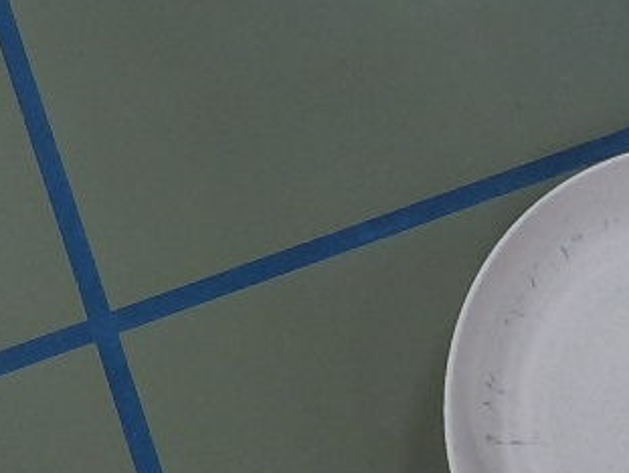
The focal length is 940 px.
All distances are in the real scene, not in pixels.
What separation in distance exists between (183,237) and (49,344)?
7.3 centimetres

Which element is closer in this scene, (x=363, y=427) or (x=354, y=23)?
(x=363, y=427)

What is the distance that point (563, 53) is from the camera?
43.4 centimetres

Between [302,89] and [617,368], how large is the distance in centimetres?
18.6

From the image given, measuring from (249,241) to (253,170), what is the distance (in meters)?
0.032

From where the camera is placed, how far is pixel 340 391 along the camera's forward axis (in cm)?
40.1

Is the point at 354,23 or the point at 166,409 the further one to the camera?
the point at 354,23

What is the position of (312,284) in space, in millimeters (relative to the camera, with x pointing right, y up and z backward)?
(-1, -21, -411)

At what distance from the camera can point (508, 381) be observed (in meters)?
0.396

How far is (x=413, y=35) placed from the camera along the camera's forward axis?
437 mm

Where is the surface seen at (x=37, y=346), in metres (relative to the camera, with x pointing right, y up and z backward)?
(-0.118, -0.047, -0.406)

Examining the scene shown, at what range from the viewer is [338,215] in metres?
0.418

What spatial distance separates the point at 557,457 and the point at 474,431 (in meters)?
0.038

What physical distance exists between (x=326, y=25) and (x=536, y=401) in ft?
0.639

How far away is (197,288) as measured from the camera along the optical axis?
41.1 centimetres

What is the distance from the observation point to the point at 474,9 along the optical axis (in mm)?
439

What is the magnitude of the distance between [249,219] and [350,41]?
9.6 cm

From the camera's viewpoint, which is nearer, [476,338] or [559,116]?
[476,338]

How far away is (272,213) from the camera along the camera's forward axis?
16.47 inches

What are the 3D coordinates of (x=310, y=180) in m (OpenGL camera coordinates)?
(-0.002, 0.025, -0.422)

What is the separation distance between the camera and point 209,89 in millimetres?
431
